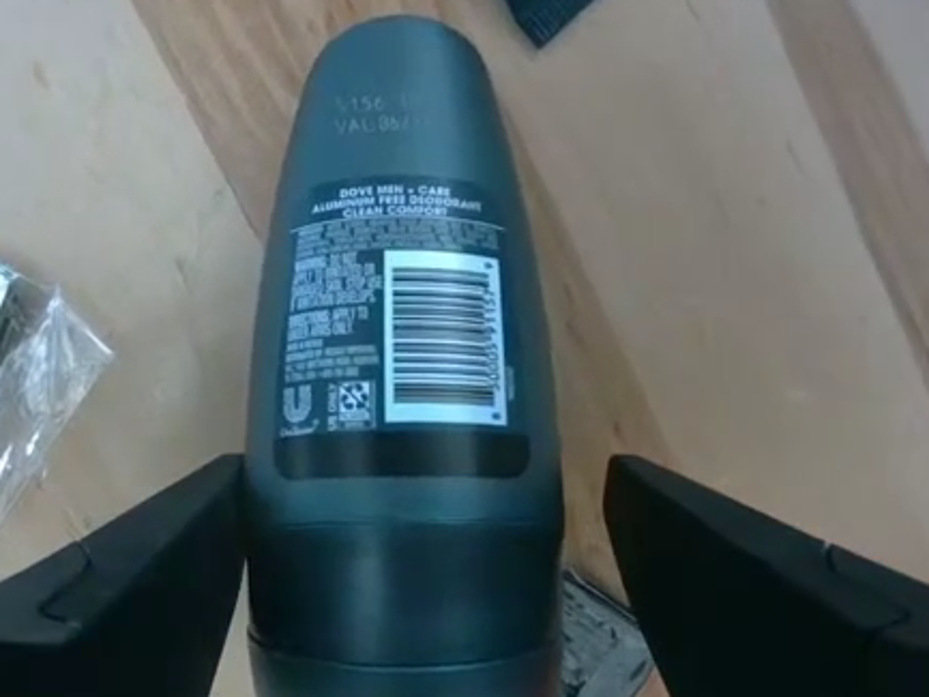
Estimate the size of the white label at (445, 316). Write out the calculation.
Actual span ≈ 2.2 cm
Endpoints: (445, 251), (445, 421)
Span in pixels = 421 − 251 = 170 px
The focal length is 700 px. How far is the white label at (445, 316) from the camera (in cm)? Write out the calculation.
Depth = focal length × actual span / span in pixels = 700 × 2.2 / 170 = 9.1 cm
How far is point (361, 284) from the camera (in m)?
0.089
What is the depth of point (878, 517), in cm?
12.1
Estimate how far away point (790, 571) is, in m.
0.068
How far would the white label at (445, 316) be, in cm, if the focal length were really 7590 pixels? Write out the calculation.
Depth = focal length × actual span / span in pixels = 7590 × 2.2 / 170 = 98.2 cm
